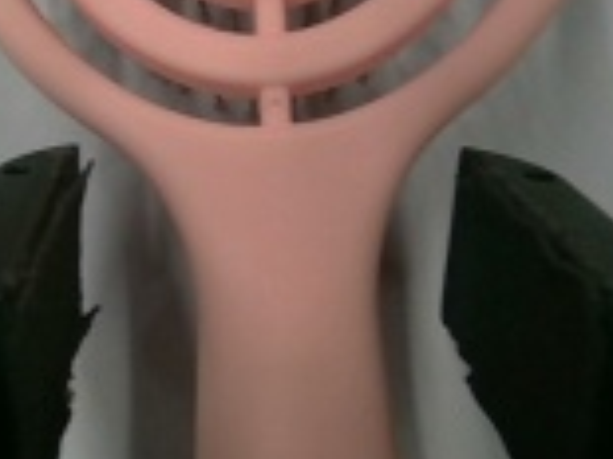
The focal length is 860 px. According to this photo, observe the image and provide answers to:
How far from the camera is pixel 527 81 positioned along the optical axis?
12.6cm

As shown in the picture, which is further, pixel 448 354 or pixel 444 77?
pixel 448 354

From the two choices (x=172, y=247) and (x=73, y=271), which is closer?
(x=73, y=271)

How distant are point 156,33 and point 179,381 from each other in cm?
4.9

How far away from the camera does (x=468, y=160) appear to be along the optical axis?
94 millimetres

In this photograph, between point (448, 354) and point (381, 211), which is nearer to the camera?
point (381, 211)

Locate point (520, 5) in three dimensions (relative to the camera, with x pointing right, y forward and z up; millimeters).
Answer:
(22, 91, 23)

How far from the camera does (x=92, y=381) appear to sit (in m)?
0.115

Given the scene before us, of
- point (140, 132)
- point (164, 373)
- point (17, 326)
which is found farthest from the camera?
point (164, 373)

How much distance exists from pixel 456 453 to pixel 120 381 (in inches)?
1.80

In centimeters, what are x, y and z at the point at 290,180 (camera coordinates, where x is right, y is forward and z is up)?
(-0.2, 9.4, 0.5)

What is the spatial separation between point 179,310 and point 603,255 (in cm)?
5.9

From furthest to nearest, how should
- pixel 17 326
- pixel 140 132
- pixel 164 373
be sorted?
1. pixel 164 373
2. pixel 140 132
3. pixel 17 326

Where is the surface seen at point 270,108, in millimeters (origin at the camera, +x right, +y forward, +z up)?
(-4, 93, 13)

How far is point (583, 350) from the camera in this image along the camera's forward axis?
7.4cm

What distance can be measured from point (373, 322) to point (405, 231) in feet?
0.094

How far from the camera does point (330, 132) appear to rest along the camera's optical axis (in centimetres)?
9.4

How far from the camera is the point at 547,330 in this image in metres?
0.079

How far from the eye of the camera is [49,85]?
9.0 cm

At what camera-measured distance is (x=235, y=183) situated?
93mm

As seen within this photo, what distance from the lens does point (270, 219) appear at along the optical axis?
0.094m

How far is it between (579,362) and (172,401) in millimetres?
59
